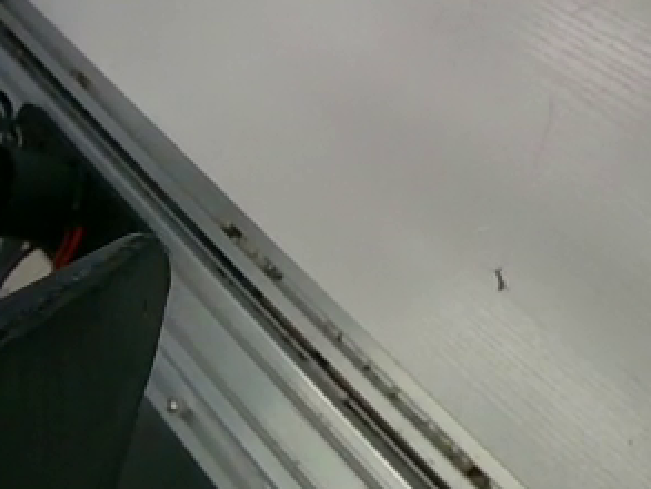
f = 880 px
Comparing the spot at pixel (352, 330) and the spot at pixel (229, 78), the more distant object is the spot at pixel (229, 78).
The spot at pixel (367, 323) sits 0.490 metres from the camera.
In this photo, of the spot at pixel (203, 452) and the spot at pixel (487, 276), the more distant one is the spot at pixel (203, 452).
